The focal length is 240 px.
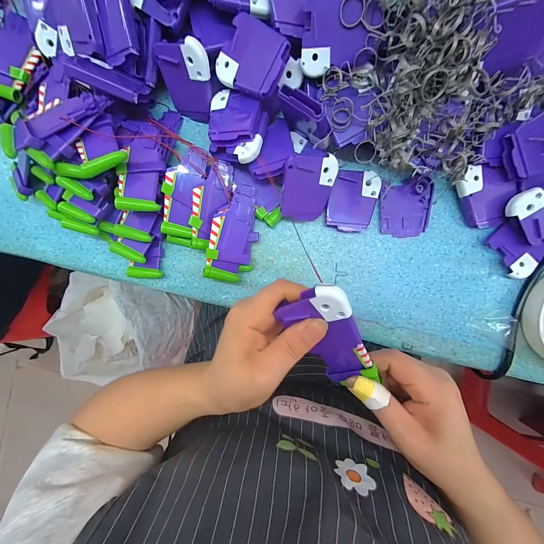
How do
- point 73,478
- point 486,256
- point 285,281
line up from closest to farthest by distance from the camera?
point 285,281, point 73,478, point 486,256

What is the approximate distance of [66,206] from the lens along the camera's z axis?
0.239 metres

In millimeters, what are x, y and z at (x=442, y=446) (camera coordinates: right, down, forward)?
(125, 128, 175)

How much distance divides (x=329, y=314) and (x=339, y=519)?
5.26 inches

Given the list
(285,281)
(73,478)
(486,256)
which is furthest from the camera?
(486,256)

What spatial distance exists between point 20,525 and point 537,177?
1.692 ft

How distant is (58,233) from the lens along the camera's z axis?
277mm

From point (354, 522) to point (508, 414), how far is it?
4.273 ft

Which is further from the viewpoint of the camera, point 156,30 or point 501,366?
point 501,366

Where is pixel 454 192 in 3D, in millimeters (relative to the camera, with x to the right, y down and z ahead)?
(188, -82, 246)

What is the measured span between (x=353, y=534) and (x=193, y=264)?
0.836 feet

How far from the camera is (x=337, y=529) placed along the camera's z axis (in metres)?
0.151

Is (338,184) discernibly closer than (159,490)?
No

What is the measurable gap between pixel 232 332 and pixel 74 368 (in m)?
0.742

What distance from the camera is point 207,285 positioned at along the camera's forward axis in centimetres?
27.0

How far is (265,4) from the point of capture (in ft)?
0.664

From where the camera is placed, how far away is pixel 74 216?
239mm

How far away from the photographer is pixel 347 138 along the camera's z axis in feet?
0.728

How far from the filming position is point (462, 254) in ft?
0.823

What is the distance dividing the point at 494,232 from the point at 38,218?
502mm

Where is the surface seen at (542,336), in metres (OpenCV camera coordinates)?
(0.255, 0.060, 0.224)

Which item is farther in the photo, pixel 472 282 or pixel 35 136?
pixel 472 282

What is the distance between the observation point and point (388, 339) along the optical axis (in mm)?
261
